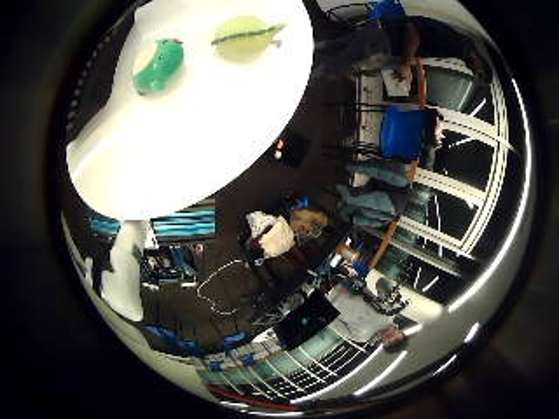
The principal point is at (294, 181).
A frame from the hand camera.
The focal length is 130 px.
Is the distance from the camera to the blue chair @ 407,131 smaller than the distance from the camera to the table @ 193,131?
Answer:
no
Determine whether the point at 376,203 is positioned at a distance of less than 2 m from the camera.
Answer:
yes
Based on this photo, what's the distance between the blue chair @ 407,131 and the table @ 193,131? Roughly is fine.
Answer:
1.46 m
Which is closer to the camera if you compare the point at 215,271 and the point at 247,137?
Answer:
the point at 247,137
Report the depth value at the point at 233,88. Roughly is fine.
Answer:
0.28 m
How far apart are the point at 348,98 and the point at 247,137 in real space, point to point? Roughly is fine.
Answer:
1.96 m
